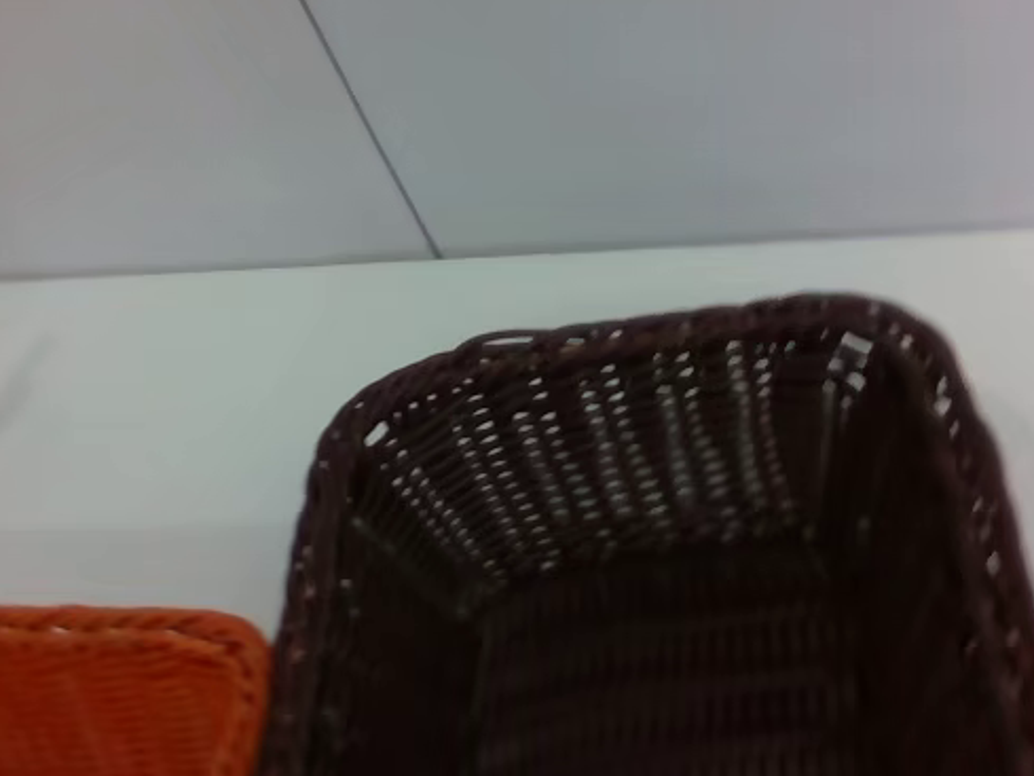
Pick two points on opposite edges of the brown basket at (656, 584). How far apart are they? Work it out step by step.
True span: about 20.4 cm
Edge pixels: (292, 573), (1024, 573)
Span in pixels = 1024 - 292 = 732 px
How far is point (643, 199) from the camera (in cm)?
55.8
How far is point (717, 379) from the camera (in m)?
0.400
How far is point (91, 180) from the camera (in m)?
0.659
